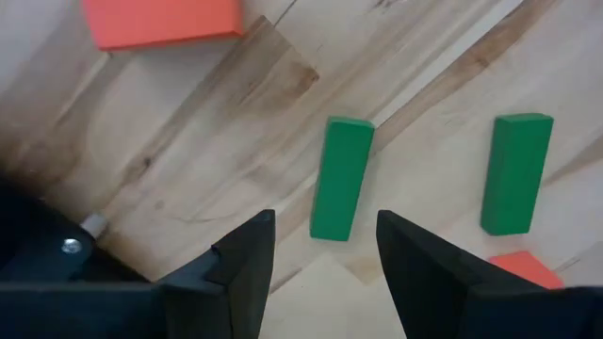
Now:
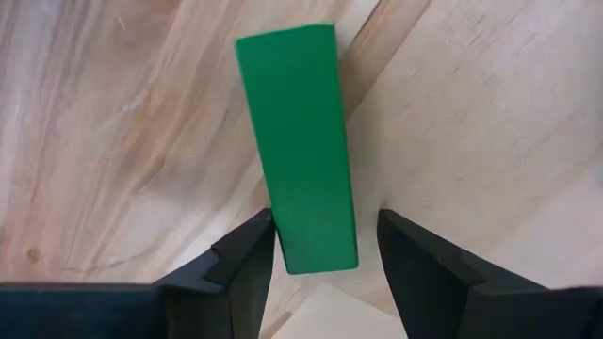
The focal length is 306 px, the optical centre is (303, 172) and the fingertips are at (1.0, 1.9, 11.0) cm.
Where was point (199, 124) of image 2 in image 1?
[289, 151]
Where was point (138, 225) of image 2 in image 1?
[233, 198]
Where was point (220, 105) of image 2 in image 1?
[304, 144]
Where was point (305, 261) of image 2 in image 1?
[322, 231]
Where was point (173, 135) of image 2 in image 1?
[273, 154]
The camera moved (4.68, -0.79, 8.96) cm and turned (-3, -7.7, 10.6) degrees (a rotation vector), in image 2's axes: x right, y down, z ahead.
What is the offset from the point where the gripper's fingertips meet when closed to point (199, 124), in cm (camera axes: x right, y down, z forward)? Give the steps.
In image 1: (289, 151)
Lens distortion: small
With the camera's turn undone = (289, 151) rotated by (3, 7.7, -10.6) degrees = (325, 134)
Shift in x = 325 - 199 = 126 px
Pixels from centre = 325 - 303 = 22 px
Depth = (focal length * move right - pixels from centre * move ahead) / shift = (306 * 4.68 - 22 * 8.96) / 126 = (1432.08 - 197.12) / 126 = 1234.96 / 126 = 9.8 cm
Right of the camera = (x - centre x) * depth / focal length = (199 - 303) * 9.8 / 306 = -3.3 cm
Down from the camera = (y - centre y) * depth / focal length = (124 - 172) * 9.8 / 306 = -1.5 cm
From the fingertips = (right, down, depth) - fingertips = (-3.3, -1.5, 9.8) - (1.0, 1.9, 11.0) = (-4.3, -3.4, -1.2) cm
If I closed now, would that point be between the fingertips? no
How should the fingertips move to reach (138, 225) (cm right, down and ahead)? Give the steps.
In image 1: (233, 198)
Lens distortion: small
With the camera's turn undone = (233, 198) rotated by (3, 7.7, -10.6) degrees = (280, 190)
Shift in x = 280 - 138 = 142 px
Pixels from centre = 280 - 303 = -23 px
Depth = (focal length * move right - pixels from centre * move ahead) / shift = (306 * 4.68 - (-23) * 8.96) / 142 = (1432.08 - (-206.08)) / 142 = 1638.16 / 142 = 11.5 cm
Right of the camera = (x - centre x) * depth / focal length = (138 - 303) * 11.5 / 306 = -6.2 cm
Down from the camera = (y - centre y) * depth / focal length = (225 - 172) * 11.5 / 306 = 2.0 cm
From the fingertips = (right, down, depth) - fingertips = (-6.2, 2.0, 11.5) - (1.0, 1.9, 11.0) = (-7.2, 0.1, 0.5) cm
If I closed now, would that point be between the fingertips? no
